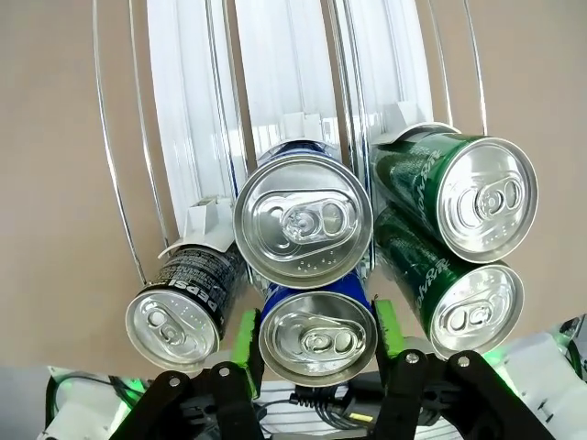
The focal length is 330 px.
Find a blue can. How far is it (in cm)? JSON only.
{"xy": [318, 332], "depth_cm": 13.1}
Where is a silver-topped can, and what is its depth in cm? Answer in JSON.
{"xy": [303, 208], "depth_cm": 11.7}
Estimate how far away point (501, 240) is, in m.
0.117
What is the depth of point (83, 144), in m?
0.250
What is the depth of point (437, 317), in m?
0.129
